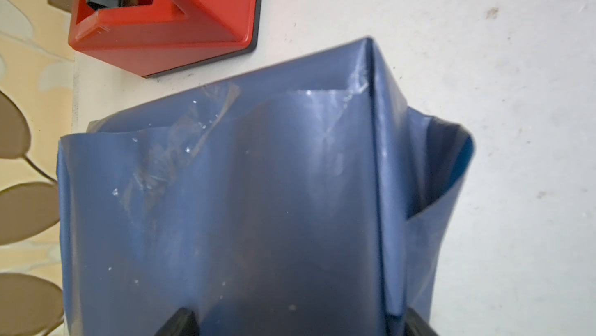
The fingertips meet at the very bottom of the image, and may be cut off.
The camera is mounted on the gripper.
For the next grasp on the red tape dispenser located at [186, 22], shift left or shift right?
Left
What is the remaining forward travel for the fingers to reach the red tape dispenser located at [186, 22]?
5 inches
